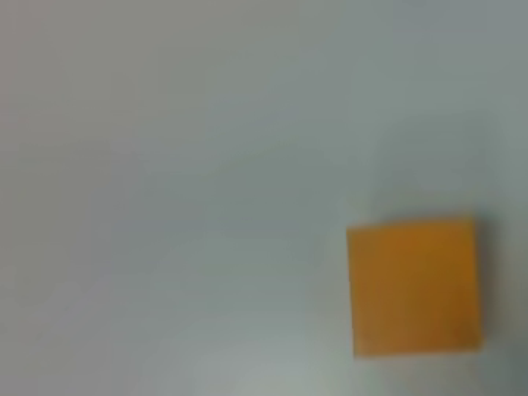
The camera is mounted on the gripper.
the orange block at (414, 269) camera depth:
11 inches
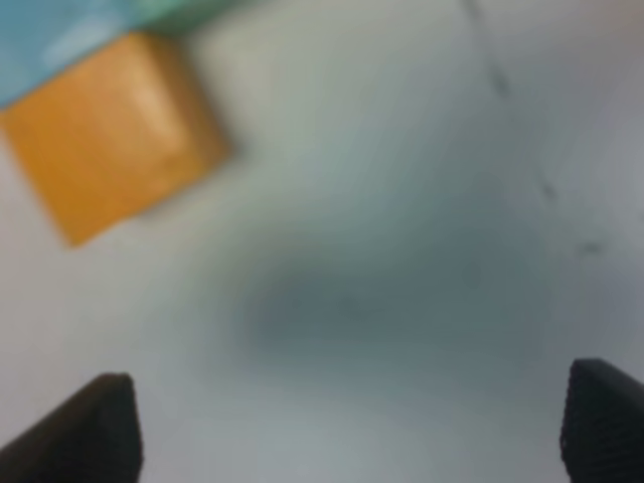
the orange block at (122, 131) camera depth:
7 inches
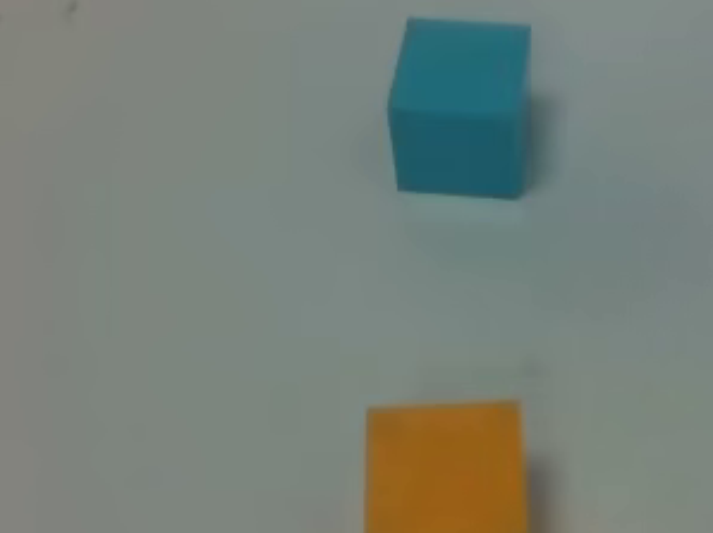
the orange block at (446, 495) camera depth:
14 inches
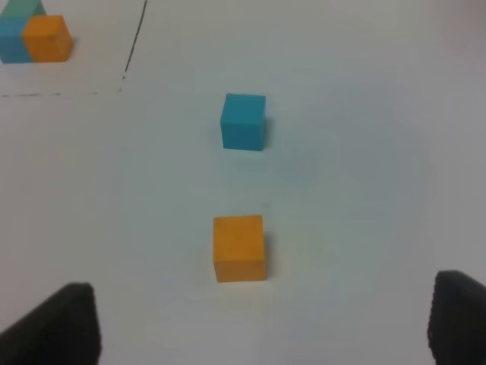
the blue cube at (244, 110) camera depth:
18 inches
